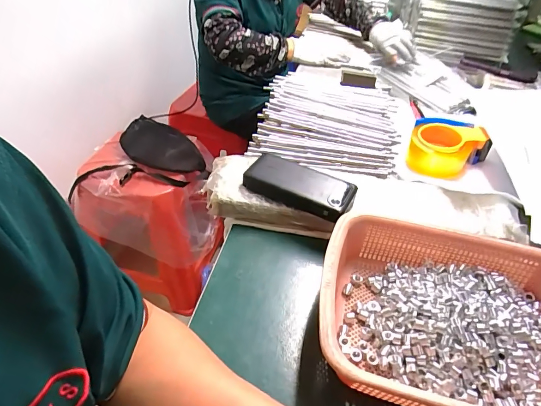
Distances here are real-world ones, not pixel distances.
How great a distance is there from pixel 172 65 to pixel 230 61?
309mm

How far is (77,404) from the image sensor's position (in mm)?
209

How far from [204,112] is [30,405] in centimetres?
108.2

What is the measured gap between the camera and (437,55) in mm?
994

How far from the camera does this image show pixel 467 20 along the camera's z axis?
0.94 meters

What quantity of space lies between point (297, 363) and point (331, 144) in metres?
0.36

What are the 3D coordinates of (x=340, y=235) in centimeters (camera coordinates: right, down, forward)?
(8.1, 3.7, 41.8)

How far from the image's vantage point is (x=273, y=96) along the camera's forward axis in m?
0.69

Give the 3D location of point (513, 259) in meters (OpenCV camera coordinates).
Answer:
(0.296, 0.068, 0.443)

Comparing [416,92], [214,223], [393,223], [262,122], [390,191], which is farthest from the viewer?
[214,223]

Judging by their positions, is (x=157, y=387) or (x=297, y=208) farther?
(x=297, y=208)

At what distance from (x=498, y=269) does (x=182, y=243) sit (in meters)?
0.79

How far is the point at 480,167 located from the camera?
0.66 m

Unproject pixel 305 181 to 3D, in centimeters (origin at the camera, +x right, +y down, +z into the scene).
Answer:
(5.0, -3.1, 51.7)

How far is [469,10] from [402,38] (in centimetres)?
18.2

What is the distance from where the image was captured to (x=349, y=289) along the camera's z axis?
448mm

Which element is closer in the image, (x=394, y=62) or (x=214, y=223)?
(x=394, y=62)

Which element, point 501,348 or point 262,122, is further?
point 262,122

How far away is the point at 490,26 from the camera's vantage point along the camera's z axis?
946 mm

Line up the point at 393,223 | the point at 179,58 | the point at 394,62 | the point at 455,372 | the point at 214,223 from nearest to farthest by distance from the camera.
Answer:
1. the point at 455,372
2. the point at 393,223
3. the point at 394,62
4. the point at 179,58
5. the point at 214,223

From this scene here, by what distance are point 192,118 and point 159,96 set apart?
0.405 ft

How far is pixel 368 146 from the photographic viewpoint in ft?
2.00

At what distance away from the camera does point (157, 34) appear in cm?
105.3
